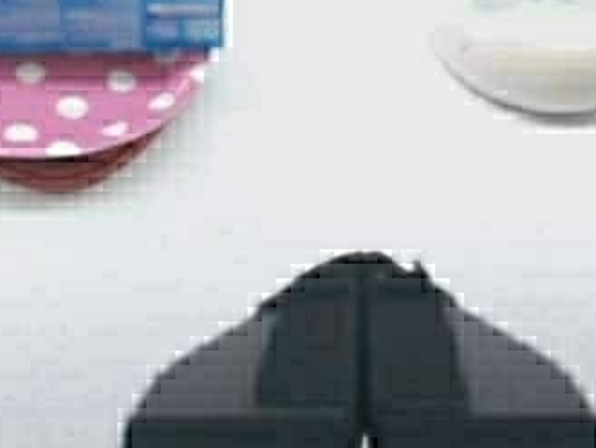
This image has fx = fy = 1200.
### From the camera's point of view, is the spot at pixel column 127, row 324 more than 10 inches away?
Yep.

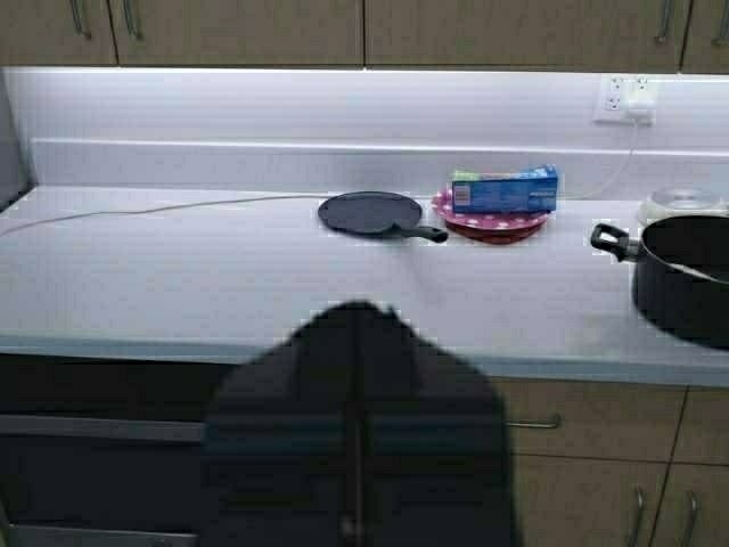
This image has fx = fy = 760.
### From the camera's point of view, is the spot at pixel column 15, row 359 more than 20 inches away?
Yep.

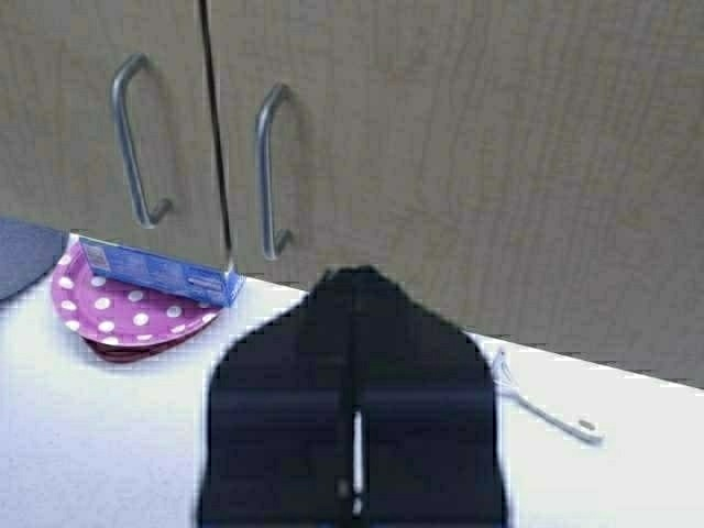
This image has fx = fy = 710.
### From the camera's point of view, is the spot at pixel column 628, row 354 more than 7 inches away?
Yep.

